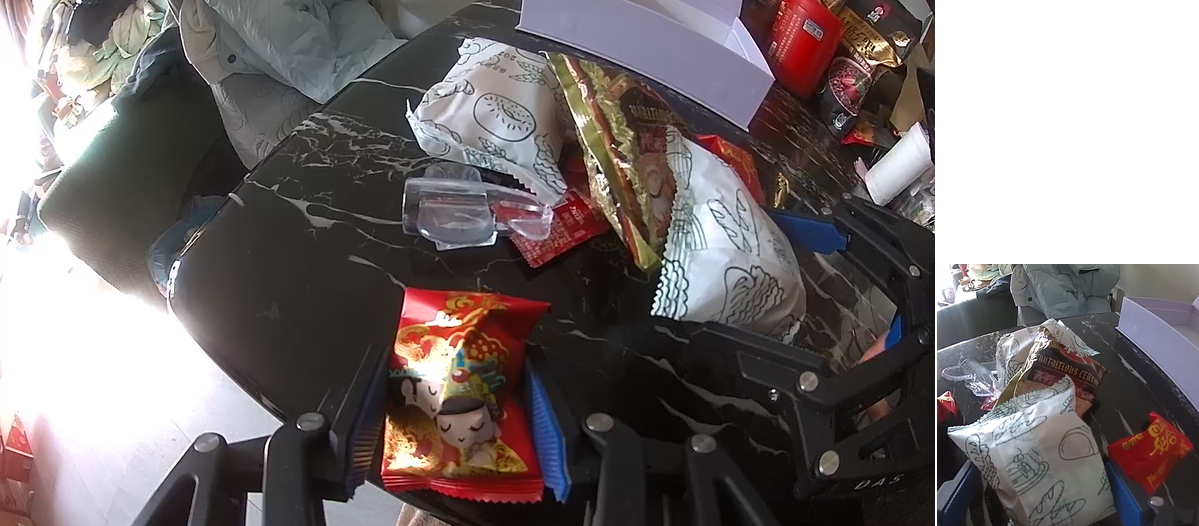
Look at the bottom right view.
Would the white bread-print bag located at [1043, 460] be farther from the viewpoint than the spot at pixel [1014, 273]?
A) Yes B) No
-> B
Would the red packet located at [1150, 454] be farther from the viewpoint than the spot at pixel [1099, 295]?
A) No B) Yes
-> A
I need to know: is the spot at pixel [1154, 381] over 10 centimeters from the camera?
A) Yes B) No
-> A
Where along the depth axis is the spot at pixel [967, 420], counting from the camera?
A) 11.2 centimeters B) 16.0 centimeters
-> B
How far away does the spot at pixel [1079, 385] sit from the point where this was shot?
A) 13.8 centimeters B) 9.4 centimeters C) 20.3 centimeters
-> A
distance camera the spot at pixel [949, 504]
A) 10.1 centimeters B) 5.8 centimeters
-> B
